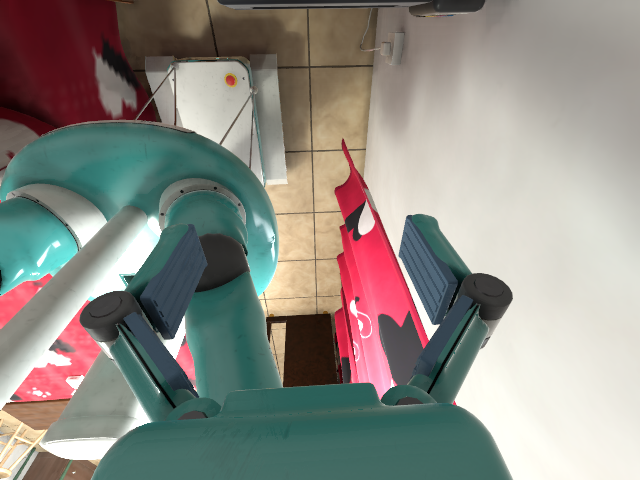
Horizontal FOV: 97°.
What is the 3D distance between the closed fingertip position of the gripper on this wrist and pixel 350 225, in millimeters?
1078

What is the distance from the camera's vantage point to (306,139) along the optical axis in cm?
140.9

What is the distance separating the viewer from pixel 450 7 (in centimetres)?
39.9

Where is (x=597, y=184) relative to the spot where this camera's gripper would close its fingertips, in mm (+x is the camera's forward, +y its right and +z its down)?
(166, 307, -59)

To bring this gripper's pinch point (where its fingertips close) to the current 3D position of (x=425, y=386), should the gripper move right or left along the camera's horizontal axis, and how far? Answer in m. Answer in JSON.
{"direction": "right", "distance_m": 0.036}

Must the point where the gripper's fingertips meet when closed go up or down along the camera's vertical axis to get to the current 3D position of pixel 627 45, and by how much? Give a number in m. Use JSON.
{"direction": "up", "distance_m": 0.186}

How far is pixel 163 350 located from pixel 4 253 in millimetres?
593

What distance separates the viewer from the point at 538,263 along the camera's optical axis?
0.39 metres

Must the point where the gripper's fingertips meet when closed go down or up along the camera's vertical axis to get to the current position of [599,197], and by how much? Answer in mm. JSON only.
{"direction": "up", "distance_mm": 45}

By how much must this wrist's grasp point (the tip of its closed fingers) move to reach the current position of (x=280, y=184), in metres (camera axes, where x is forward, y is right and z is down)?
(1.412, -0.209, -0.305)

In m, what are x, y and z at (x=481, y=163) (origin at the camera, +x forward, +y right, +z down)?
(0.501, 0.288, -0.137)

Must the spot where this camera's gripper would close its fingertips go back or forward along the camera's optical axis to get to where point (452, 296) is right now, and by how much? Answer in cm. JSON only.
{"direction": "back", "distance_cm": 3.6}

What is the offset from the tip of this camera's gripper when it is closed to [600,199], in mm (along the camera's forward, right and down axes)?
(164, 308, -43)

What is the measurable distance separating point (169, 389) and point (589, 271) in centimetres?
41.9

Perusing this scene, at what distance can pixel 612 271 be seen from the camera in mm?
291

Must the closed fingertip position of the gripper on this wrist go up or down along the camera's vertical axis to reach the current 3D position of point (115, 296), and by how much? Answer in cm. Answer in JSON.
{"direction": "down", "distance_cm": 1.9}

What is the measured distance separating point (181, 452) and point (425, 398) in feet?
0.17

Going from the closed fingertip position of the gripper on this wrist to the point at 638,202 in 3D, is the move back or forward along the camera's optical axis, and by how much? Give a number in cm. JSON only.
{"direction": "forward", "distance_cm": 13.0}

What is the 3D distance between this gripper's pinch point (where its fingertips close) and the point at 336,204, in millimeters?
1525

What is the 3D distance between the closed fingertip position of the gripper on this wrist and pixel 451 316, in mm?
74
